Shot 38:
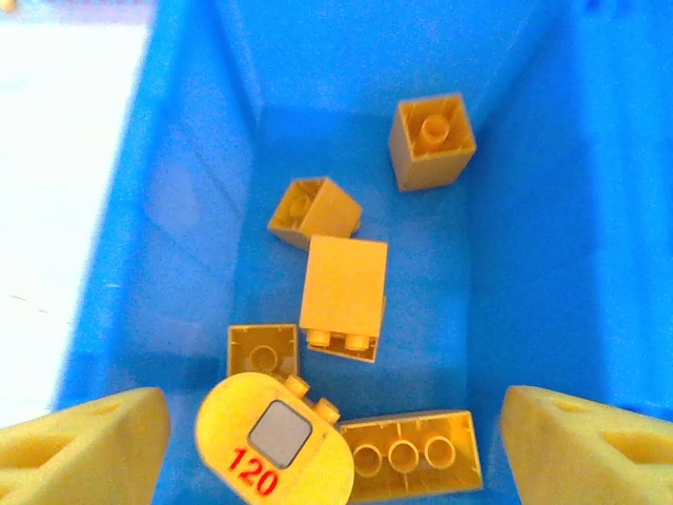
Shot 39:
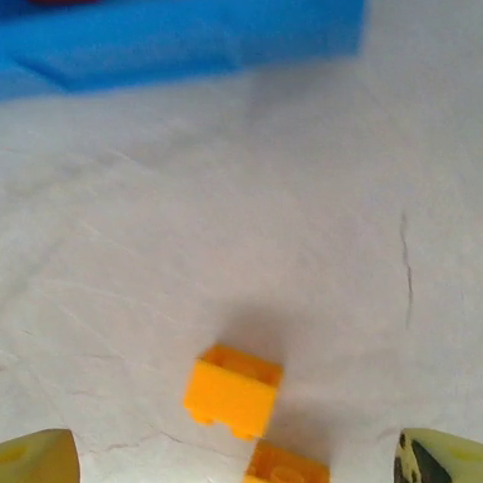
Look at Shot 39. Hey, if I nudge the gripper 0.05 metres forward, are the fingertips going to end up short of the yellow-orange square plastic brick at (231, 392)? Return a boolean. true
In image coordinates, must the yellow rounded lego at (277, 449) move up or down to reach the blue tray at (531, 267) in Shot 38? up
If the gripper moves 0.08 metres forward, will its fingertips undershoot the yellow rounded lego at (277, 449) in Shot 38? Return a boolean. false
